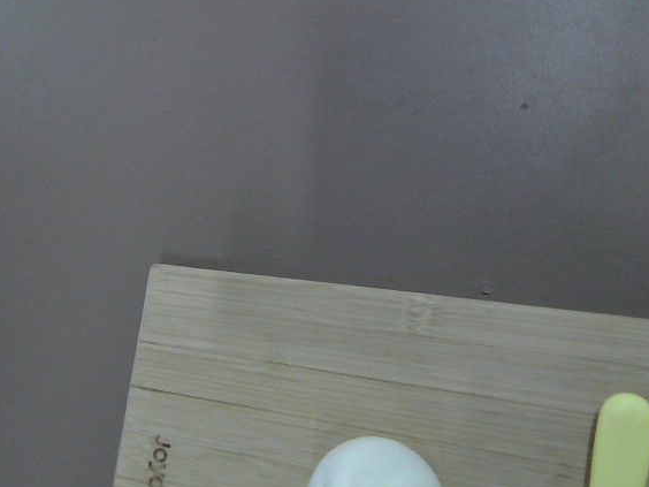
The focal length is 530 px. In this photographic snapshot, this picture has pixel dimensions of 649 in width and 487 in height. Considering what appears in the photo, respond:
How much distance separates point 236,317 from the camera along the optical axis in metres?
0.268

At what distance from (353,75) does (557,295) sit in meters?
0.155

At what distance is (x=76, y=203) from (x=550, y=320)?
0.883ft

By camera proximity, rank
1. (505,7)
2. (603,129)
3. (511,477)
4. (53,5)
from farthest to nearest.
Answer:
1. (53,5)
2. (505,7)
3. (603,129)
4. (511,477)

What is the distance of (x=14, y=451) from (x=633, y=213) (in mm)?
352

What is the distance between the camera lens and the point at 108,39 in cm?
33.2

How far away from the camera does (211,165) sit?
0.303 meters

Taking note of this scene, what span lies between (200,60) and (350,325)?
181mm

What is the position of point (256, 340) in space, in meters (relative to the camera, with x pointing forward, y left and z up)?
(0.264, 0.034, -0.048)

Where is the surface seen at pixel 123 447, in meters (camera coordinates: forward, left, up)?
(0.272, 0.102, -0.104)

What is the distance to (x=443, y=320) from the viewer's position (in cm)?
24.4

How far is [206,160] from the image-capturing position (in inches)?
11.98

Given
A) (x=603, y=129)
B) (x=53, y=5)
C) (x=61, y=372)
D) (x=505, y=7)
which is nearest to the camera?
(x=603, y=129)

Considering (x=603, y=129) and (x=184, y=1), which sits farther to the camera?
(x=184, y=1)

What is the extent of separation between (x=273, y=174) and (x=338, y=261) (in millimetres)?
62

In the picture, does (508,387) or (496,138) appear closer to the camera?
(508,387)

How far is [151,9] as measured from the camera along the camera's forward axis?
0.328m

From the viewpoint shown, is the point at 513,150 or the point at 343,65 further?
the point at 343,65

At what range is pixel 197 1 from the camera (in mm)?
321

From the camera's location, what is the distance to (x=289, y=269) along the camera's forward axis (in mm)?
283

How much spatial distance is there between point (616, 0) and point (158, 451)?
0.322m

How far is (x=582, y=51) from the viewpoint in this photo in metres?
0.264

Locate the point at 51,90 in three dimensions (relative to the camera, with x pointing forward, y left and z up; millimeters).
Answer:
(336, 172, 97)
